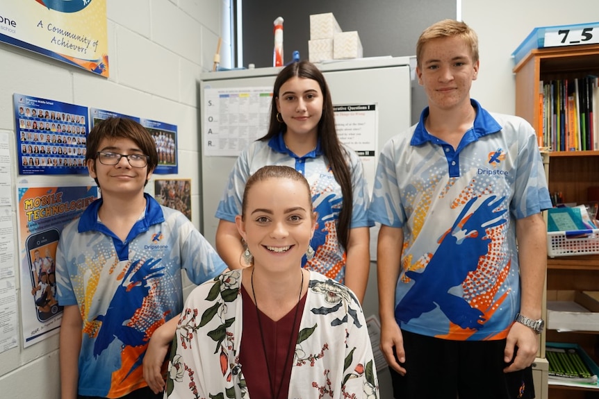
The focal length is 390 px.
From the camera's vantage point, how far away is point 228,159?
2.20 m

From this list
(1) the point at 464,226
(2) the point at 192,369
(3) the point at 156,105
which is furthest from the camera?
(3) the point at 156,105

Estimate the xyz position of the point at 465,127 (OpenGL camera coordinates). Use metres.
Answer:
(0.55, 0.24, -1.29)

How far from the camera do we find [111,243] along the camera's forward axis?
127 centimetres

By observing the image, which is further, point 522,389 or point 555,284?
point 555,284

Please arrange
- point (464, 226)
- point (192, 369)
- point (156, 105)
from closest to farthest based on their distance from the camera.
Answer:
point (192, 369) < point (464, 226) < point (156, 105)

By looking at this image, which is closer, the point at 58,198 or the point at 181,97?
the point at 58,198

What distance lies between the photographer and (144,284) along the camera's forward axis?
50.9 inches

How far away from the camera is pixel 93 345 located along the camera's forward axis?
1.26 metres

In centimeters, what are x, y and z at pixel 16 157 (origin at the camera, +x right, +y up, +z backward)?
(-85, 13, -117)

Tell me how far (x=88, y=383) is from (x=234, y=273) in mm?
629

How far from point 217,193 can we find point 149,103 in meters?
0.64

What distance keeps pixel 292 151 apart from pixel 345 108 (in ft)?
2.20

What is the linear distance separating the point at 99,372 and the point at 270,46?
2141 mm

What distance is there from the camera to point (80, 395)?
1272 mm

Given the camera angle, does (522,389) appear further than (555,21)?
No

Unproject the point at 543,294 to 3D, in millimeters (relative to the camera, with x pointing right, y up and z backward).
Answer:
(1041, -406, -1675)

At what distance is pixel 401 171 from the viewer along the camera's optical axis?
1.34m

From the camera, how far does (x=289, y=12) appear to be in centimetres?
257

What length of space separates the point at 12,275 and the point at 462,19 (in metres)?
2.47

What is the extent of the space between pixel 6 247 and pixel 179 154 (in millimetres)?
1010

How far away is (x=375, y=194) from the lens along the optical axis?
1.40 metres

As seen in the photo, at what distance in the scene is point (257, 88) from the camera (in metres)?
2.13
